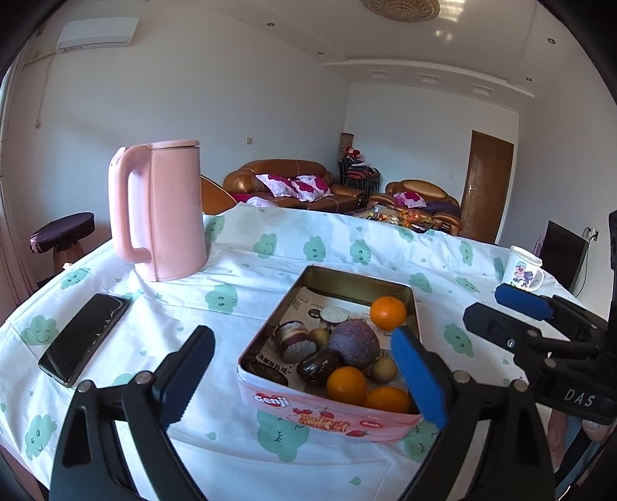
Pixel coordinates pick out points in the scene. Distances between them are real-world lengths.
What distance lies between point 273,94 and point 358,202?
204.3 cm

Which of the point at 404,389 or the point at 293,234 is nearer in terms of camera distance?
the point at 404,389

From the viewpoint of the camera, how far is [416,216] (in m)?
2.082

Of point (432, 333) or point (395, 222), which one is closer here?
point (432, 333)

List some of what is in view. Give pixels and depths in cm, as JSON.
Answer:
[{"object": "pink rectangular metal tin", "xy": [328, 408], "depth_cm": 13.9}, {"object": "dull purple passion fruit", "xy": [354, 342], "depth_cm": 19.6}, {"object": "worktop", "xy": [239, 285], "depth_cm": 32.9}]

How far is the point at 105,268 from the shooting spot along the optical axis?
0.292 m

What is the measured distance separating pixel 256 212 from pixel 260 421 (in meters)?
0.398

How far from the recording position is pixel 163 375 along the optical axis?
66mm

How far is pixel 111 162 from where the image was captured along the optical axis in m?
0.202

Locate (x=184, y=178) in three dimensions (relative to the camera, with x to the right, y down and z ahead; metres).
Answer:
(-0.172, -0.126, 0.301)

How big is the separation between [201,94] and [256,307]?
2626 millimetres

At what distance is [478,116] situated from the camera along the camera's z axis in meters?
2.691

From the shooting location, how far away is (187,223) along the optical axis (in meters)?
0.331

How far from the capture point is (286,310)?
0.270 metres

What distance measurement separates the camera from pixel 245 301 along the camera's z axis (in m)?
0.302

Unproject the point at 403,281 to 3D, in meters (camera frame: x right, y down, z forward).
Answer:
(0.183, 0.033, 0.395)

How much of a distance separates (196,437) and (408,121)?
15.886ft

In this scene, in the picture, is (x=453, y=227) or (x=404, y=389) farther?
(x=453, y=227)
